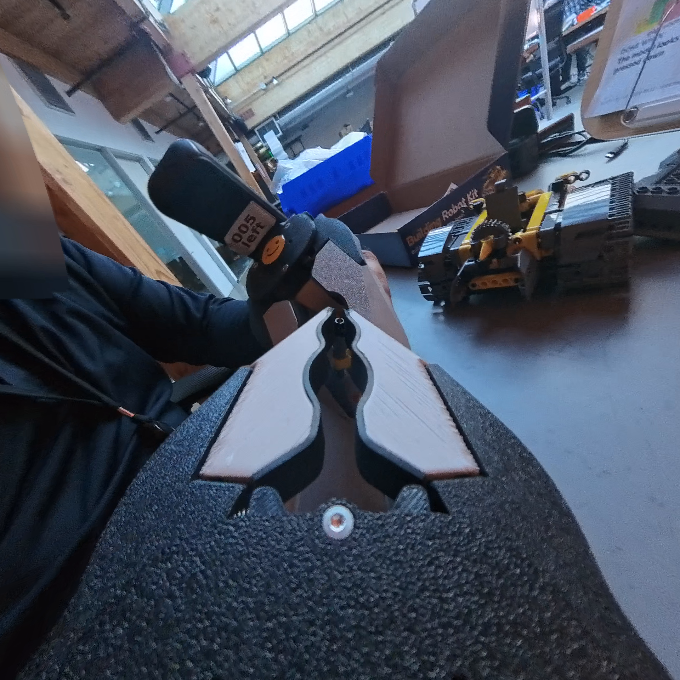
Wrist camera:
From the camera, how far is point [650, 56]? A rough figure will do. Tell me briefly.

In this image, the depth of point [650, 56] is roughly 25 centimetres.

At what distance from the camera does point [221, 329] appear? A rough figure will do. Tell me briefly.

Relative to the camera, point [221, 329] sits at a depth of 43 centimetres.

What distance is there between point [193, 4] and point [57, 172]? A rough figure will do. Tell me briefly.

The vector from point [193, 4] to point [57, 172] has a length of 503 centimetres.

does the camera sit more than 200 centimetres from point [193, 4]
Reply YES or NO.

YES

